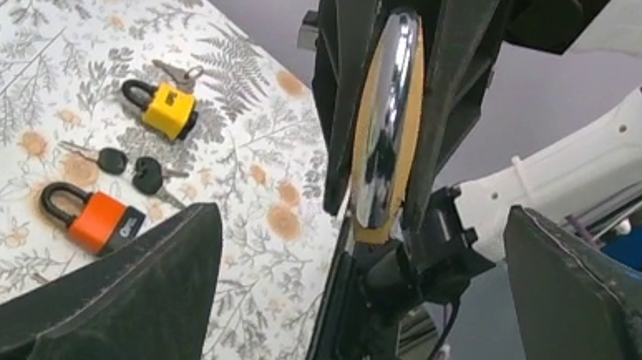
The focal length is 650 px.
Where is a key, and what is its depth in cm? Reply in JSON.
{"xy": [110, 160], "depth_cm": 52.8}
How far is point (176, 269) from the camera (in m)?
0.116
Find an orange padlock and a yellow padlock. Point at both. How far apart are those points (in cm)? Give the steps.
Orange padlock: pixel (107, 224), depth ≈ 47.0 cm
Yellow padlock: pixel (170, 110), depth ≈ 57.7 cm
Difference in the image plane ≈ 8.9 cm
Depth difference = 57.7 - 47.0 = 10.7 cm
Distance = √(difference in the image plane² + depth difference²) = √(8.9² + 10.7²) = 13.9 cm
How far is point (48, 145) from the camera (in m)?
0.500
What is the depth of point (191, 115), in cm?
59.2
